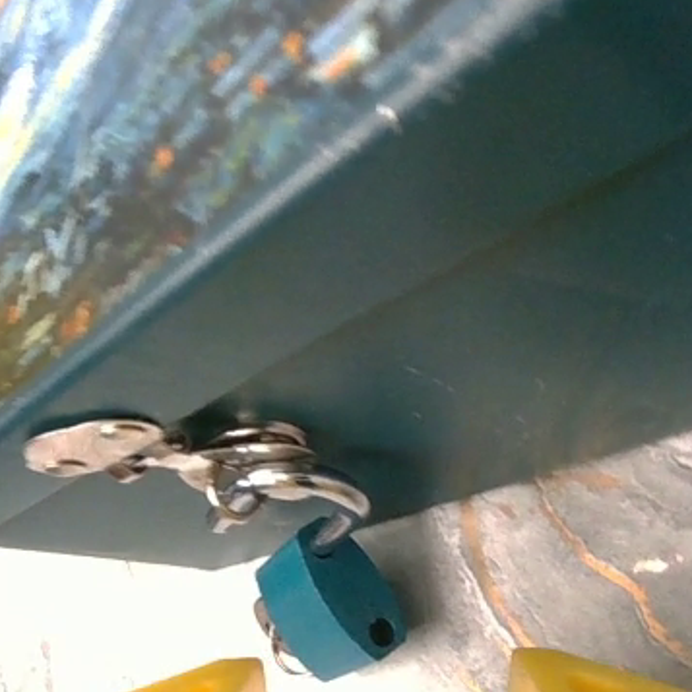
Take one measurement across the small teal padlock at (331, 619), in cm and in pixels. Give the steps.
Real size ≈ 2.3 cm
Edge pixels: (292, 540), (357, 670)
Size in the image = √((357 - 292)² + (670 - 540)²) = 145 px
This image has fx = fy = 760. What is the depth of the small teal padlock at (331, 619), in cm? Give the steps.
Distance = focal length × real size / size in the image = 760 × 2.3 / 145 = 12.1 cm
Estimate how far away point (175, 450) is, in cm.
9.2
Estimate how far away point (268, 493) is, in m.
0.102
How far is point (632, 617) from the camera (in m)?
0.104
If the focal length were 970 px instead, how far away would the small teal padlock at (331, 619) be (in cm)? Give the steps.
Distance = focal length × real size / size in the image = 970 × 2.3 / 145 = 15.4 cm
